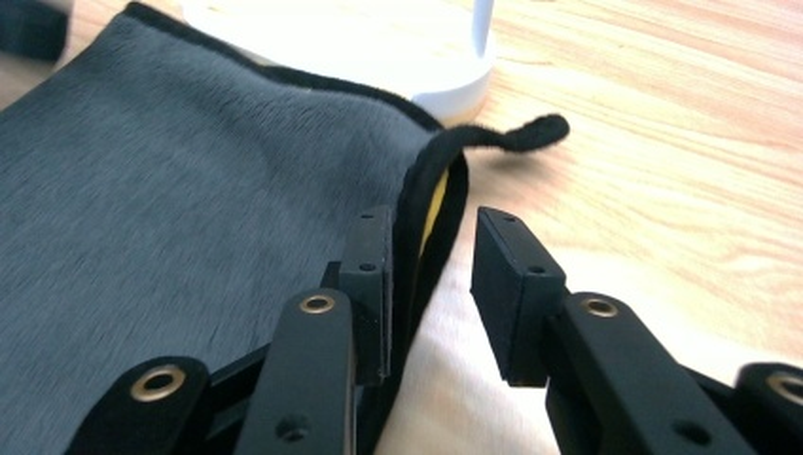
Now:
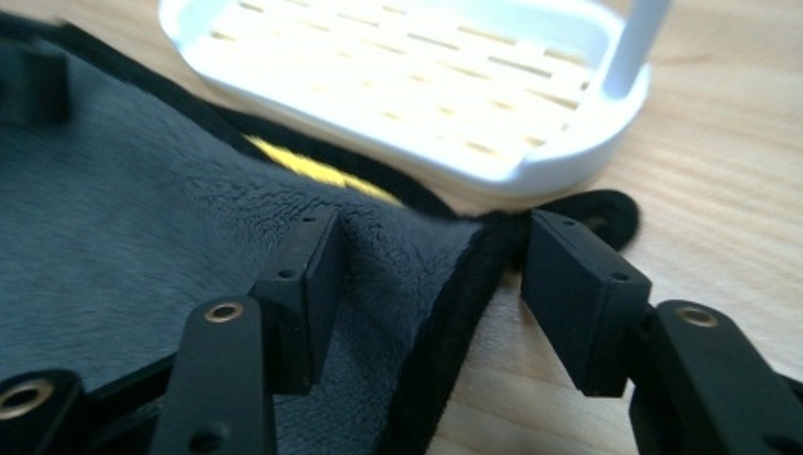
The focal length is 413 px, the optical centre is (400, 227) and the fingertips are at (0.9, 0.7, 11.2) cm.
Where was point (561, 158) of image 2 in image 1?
[449, 91]
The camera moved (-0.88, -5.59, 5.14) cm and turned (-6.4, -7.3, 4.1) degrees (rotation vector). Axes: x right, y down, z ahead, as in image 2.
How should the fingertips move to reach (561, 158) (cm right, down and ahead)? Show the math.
In image 1: (449, 91)
Lens distortion: small
Without the rotation = (449, 91) rotated by (6.4, 7.3, -4.1) degrees = (495, 28)
Disparity in y = 28 - 158 = -130 px
Pixels from centre = 28 - 227 = -199 px
Depth = (focal length * move down - pixels from centre * move ahead) / disparity = (413 * (-5.59) - (-199) * 5.14) / (-130) = (-2308.67 - (-1022.86)) / (-130) = -1285.81 / (-130) = 9.9 cm
Right of the camera = (x - centre x) * depth / focal length = (561 - 400) * 9.9 / 413 = 3.9 cm
Down from the camera = (y - centre y) * depth / focal length = (158 - 227) * 9.9 / 413 = -1.7 cm
From the fingertips = (right, down, depth) - fingertips = (3.9, -1.7, 9.9) - (0.9, 0.7, 11.2) = (3.0, -2.4, -1.3) cm
Would closing now pinch that exact spot? no
